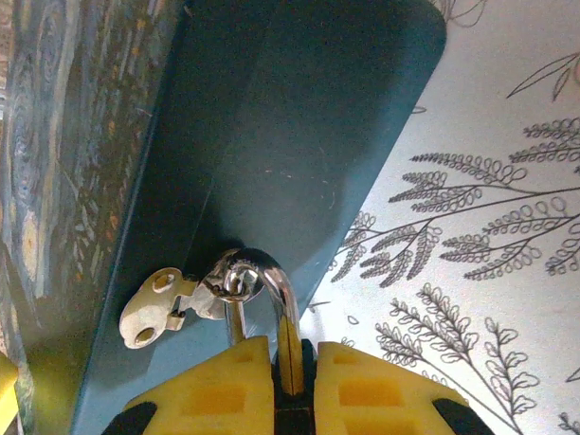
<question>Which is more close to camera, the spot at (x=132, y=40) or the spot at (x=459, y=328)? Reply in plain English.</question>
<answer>That's the spot at (x=132, y=40).</answer>
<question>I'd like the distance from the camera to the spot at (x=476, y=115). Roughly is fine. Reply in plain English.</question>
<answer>That's 9 centimetres.</answer>
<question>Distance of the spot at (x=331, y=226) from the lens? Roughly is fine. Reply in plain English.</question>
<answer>Roughly 12 centimetres.</answer>
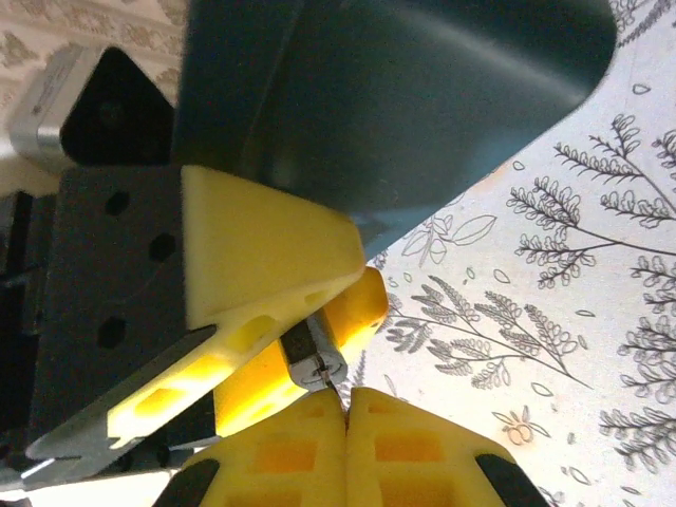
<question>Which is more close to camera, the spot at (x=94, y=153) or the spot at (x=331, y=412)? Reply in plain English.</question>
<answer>That's the spot at (x=331, y=412).</answer>
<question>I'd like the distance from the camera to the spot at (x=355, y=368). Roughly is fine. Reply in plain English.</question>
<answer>That's 21 centimetres.</answer>
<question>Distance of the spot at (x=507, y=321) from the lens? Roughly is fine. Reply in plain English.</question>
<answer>Roughly 14 centimetres.</answer>
